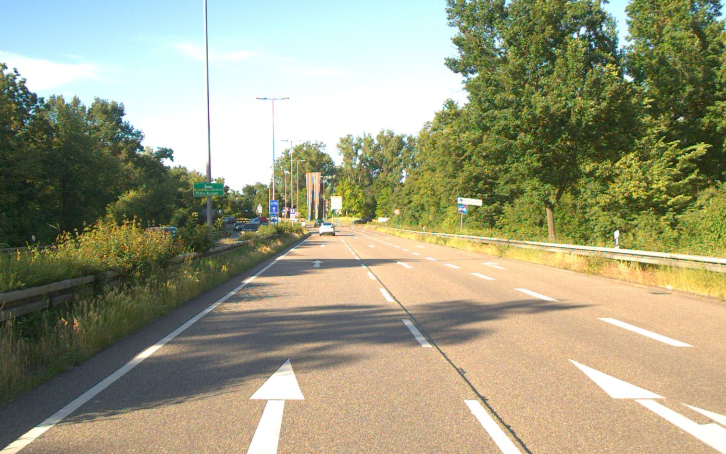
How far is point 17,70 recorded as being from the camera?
155 ft

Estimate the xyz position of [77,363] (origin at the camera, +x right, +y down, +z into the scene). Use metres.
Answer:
(-3.06, 1.39, 8.27)

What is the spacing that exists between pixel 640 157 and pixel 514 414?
26.7 meters

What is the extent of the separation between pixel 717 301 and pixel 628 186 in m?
15.9

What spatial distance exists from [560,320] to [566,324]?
579 millimetres

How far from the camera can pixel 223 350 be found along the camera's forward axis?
9.29 m

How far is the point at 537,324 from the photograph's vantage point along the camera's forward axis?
12.0 metres

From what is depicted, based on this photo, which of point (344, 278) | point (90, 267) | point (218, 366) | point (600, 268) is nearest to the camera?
point (218, 366)

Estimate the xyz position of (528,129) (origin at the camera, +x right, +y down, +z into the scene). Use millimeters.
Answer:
(7607, -4264, 35853)

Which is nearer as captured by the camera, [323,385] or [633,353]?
[323,385]

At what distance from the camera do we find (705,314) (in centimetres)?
1351

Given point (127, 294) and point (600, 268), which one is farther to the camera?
point (600, 268)

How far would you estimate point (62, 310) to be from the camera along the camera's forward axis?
10.2 m

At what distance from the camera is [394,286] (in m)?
19.0

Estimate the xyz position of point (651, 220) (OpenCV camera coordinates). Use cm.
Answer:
(1132, -25, 3075)

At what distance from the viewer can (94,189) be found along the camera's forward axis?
2021 inches

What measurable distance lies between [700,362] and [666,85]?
35950mm

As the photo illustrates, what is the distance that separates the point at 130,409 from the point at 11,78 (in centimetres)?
4680

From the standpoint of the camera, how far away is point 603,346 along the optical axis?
994cm

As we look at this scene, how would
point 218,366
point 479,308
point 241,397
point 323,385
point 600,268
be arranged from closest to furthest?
point 241,397, point 323,385, point 218,366, point 479,308, point 600,268

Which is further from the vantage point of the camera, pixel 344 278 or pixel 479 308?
pixel 344 278

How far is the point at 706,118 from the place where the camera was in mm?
41410

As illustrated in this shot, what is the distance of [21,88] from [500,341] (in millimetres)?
43862
